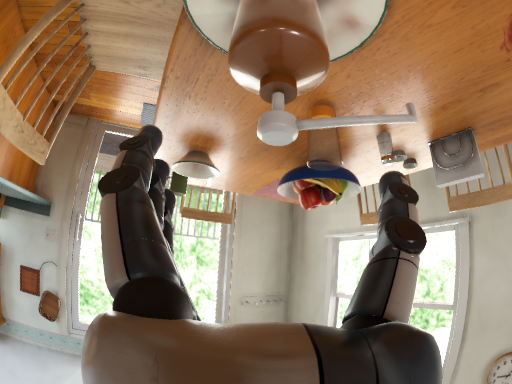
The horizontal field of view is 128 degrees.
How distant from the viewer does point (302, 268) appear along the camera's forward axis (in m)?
2.352

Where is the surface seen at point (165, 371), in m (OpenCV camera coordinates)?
(-0.013, 0.026, 0.024)

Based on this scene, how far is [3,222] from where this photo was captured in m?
1.180

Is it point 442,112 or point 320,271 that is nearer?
point 442,112

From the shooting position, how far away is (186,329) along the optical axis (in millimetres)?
34

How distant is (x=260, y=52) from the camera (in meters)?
0.160

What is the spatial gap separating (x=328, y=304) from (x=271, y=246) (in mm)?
892

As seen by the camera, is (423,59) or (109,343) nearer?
(109,343)

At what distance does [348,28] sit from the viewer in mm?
242

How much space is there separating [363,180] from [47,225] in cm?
239.9

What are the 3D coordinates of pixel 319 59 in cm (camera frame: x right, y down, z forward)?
(5.4, -11.2, 16.7)

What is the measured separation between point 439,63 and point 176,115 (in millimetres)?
572

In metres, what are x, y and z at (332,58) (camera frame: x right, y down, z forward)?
(0.117, -0.205, 0.299)

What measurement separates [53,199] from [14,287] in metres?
0.969

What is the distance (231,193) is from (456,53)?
227.7 cm

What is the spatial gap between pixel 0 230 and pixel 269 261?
284.9 cm

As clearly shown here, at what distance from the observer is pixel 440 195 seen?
1.194 metres

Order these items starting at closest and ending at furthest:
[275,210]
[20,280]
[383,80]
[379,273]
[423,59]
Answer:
[379,273] < [423,59] < [383,80] < [20,280] < [275,210]

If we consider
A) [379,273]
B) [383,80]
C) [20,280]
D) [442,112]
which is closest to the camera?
[379,273]

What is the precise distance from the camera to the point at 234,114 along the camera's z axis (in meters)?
0.511

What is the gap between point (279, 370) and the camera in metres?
0.025

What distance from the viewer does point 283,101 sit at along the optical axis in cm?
17.6

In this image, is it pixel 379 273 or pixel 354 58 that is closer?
pixel 379 273
